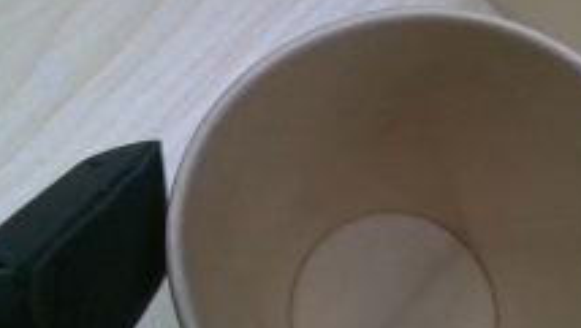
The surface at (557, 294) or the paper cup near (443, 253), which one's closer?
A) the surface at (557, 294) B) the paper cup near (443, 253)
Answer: A) the surface at (557, 294)
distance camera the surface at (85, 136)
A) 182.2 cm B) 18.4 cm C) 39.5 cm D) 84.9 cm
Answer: B) 18.4 cm
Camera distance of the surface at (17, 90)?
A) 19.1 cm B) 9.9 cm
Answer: A) 19.1 cm
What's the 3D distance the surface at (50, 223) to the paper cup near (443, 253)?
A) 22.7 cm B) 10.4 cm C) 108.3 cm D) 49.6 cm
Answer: B) 10.4 cm
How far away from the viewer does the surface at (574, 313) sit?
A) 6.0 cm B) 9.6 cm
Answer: B) 9.6 cm
